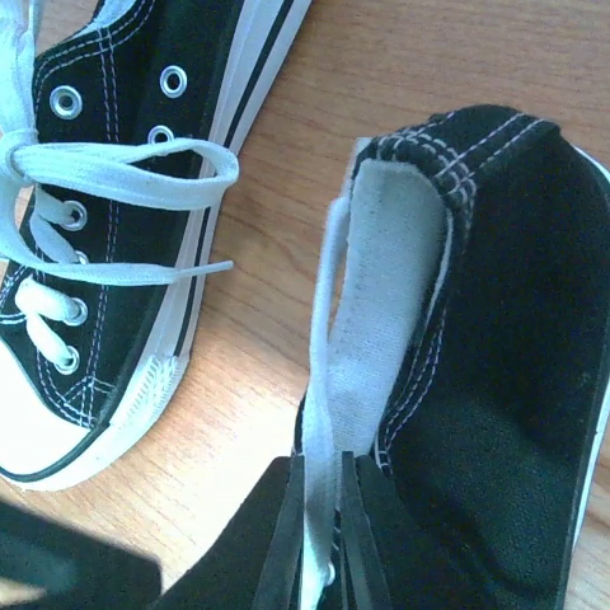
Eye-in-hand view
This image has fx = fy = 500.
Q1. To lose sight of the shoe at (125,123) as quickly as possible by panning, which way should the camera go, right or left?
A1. right

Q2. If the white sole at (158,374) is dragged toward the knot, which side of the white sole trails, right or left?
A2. right

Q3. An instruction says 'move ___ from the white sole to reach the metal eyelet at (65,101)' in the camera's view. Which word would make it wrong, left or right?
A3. right

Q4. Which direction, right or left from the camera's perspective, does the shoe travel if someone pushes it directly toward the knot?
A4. left

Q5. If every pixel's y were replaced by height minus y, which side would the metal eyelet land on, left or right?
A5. left

